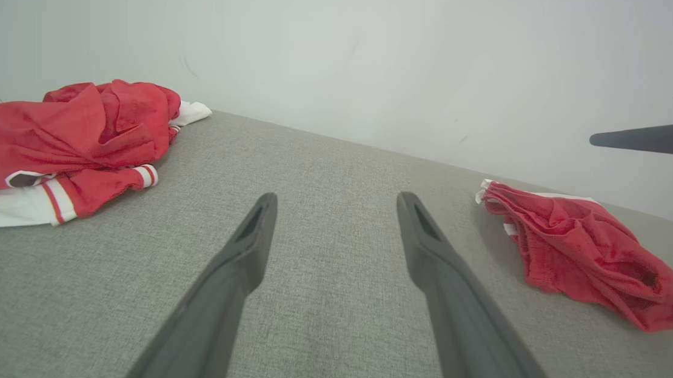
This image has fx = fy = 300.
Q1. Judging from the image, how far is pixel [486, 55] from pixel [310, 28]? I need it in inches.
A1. Roughly 12.9 in

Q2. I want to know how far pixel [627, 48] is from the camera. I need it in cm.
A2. Roughly 52.4 cm

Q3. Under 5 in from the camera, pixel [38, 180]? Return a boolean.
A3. False

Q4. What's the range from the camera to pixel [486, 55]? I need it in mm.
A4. Roughly 549 mm

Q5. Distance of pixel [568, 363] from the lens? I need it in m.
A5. Roughly 0.214 m

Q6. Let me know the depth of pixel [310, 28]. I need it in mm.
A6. Roughly 550 mm

